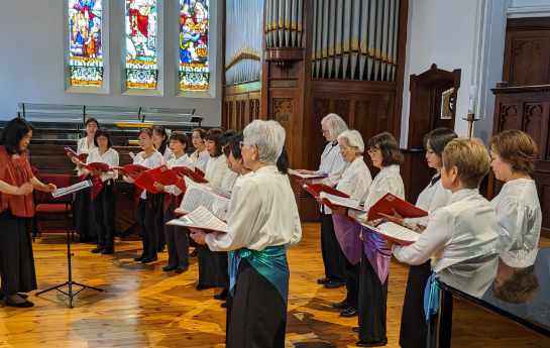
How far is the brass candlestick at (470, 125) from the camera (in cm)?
542.0
